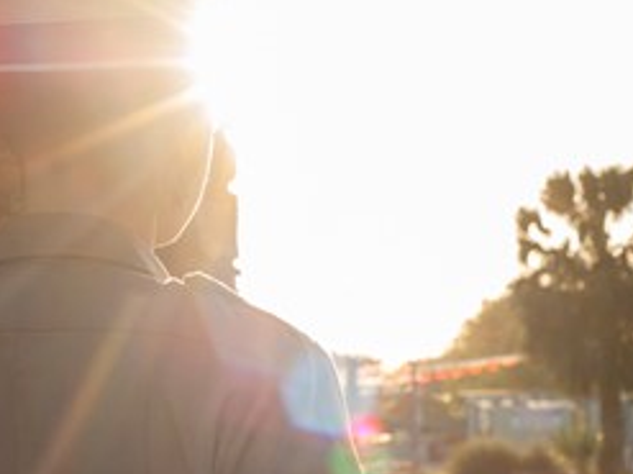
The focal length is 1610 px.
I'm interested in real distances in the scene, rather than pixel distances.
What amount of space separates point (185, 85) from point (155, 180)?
0.12 meters

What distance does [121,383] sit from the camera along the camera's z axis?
178 centimetres

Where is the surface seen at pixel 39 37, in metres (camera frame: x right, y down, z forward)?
(-0.31, -0.23, 1.82)

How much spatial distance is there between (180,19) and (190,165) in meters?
0.18

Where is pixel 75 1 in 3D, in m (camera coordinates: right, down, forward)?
(-0.27, -0.26, 1.82)

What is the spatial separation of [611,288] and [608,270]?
52 centimetres

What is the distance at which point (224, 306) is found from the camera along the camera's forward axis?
1.82 meters

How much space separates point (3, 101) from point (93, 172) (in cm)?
13

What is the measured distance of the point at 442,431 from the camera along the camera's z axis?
70351 mm

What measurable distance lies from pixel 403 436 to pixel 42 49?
66799mm

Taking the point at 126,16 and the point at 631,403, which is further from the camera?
the point at 631,403

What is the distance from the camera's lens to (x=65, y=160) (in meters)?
1.87

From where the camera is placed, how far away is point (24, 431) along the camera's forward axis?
5.92 feet

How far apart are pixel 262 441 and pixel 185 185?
352 millimetres

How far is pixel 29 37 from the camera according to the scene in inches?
71.7

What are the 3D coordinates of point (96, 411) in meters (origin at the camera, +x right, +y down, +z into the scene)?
(-0.24, 0.19, 1.79)

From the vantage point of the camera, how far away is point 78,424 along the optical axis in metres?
1.79

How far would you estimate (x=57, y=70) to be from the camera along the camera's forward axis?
181cm

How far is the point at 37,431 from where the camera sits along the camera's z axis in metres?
1.80

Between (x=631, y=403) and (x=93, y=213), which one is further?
(x=631, y=403)
